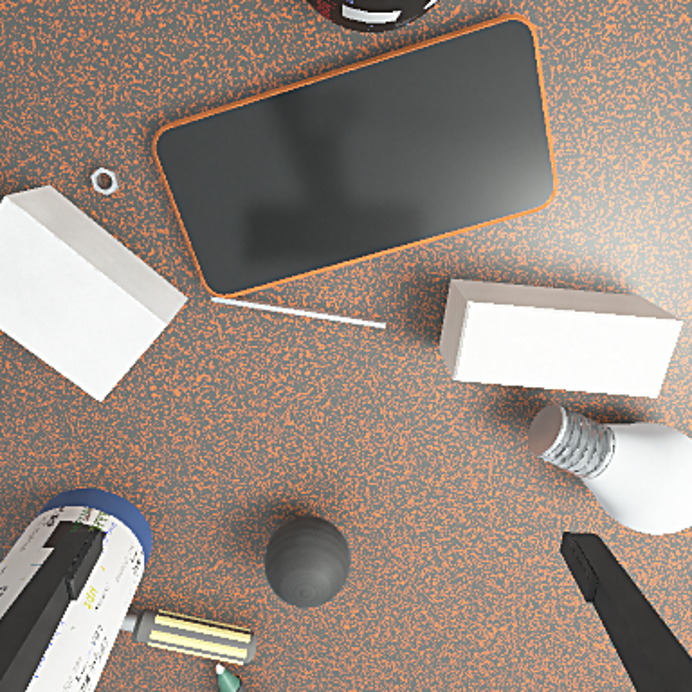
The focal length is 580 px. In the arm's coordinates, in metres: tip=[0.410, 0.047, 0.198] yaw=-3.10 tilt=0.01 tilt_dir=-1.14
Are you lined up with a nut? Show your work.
Nut: at (114, 181)
Spot straight below the gripper: (332, 326)
Offset right in the picture ≈ -0.088 m
Offset up in the picture ≈ 0.064 m
Picture right, in the arm's axes = (cos(yaw), sin(yaw)) = (cos(-3.10), sin(-3.10)) = (-0.999, -0.042)
Picture up, in the arm's axes = (-sin(yaw), cos(yaw)) = (0.042, -0.999)
Move = offset right · picture right + offset up · picture up = -0.088 · (-0.999, -0.042) + 0.064 · (0.042, -0.999) = (0.091, -0.060) m
Goal = tip + move = (0.410, 0.047) + (0.091, -0.060) = (0.501, -0.013) m
Distance to move = √(0.091² + (-0.060)²) = 0.109 m
Lined up (within 0.02 m)? 0.109 ≥ 0.02, so no
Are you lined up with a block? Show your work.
Block: at (555, 337)
Spot straight below the gripper: (332, 326)
Offset right in the picture ≈ 0.087 m
Offset up in the picture ≈ 0.008 m
Picture right, in the arm's axes = (cos(yaw), sin(yaw)) = (cos(-3.10), sin(-3.10)) = (-0.999, -0.042)
Picture up, in the arm's axes = (-sin(yaw), cos(yaw)) = (0.042, -0.999)
Move = offset right · picture right + offset up · picture up = 0.087 · (-0.999, -0.042) + 0.008 · (0.042, -0.999) = (-0.087, -0.012) m
Goal = tip + move = (0.410, 0.047) + (-0.087, -0.012) = (0.323, 0.035) m
Distance to move = √((-0.087)² + (-0.012)²) = 0.088 m
Lined up (within 0.02 m)? 0.088 ≥ 0.02, so no
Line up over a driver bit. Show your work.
Driver bit: at (300, 310)
Spot straight below the gripper: (332, 326)
Offset right in the picture ≈ -0.015 m
Offset up in the picture ≈ 0.009 m
Picture right, in the arm's axes = (cos(yaw), sin(yaw)) = (cos(-3.10), sin(-3.10)) = (-0.999, -0.042)
Picture up, in the arm's axes = (-sin(yaw), cos(yaw)) = (0.042, -0.999)
Move = offset right · picture right + offset up · picture up = -0.015 · (-0.999, -0.042) + 0.009 · (0.042, -0.999) = (0.015, -0.008) m
Goal = tip + move = (0.410, 0.047) + (0.015, -0.008) = (0.425, 0.039) m
Distance to move = √(0.015² + (-0.008)²) = 0.017 m
Lined up before moving (within 0.02 m)? 0.017 < 0.02, so yes
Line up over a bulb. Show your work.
Bulb: at (628, 467)
Spot straight below the gripper: (332, 326)
Offset right in the picture ≈ 0.124 m
Offset up in the picture ≈ -0.048 m
Picture right, in the arm's axes = (cos(yaw), sin(yaw)) = (cos(-3.10), sin(-3.10)) = (-0.999, -0.042)
Picture up, in the arm's axes = (-sin(yaw), cos(yaw)) = (0.042, -0.999)
Move = offset right · picture right + offset up · picture up = 0.124 · (-0.999, -0.042) + (-0.048) · (0.042, -0.999) = (-0.126, 0.043) m
Goal = tip + move = (0.410, 0.047) + (-0.126, 0.043) = (0.284, 0.090) m
Distance to move = √((-0.126)² + 0.043²) = 0.133 m
Lined up before moving (within 0.02 m)? 0.133 ≥ 0.02, so no
